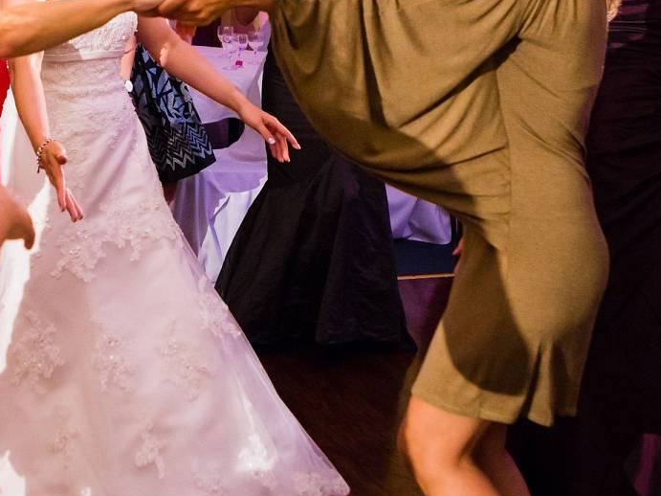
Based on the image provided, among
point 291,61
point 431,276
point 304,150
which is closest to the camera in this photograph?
point 291,61

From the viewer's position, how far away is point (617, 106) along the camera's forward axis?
3.17m

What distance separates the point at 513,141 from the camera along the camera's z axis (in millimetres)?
2319

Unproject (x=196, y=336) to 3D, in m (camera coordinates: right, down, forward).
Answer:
(-0.29, 0.19, 3.15)

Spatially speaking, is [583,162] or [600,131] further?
[600,131]

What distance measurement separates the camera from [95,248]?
3.10m

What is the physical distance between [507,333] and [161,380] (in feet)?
3.26

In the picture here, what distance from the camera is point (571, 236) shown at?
2317mm

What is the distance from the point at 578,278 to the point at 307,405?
2048mm

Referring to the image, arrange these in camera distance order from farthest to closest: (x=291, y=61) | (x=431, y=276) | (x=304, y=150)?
(x=431, y=276) → (x=304, y=150) → (x=291, y=61)

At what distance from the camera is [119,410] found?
9.91 ft

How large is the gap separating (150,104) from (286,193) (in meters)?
0.70

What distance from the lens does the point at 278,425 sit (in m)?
3.33

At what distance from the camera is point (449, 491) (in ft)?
7.76

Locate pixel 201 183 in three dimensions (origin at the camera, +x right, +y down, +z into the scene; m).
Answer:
(-0.49, -0.24, 5.43)

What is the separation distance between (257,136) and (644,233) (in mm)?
2961

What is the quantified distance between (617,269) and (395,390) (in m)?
1.44

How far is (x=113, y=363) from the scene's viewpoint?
304 cm

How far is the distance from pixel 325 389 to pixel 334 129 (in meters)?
2.22

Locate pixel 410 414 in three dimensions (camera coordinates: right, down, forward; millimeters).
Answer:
(130, 273, 2406)

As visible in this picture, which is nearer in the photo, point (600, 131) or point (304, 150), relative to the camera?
point (600, 131)

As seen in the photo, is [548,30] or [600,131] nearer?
[548,30]

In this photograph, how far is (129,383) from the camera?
3.04 meters
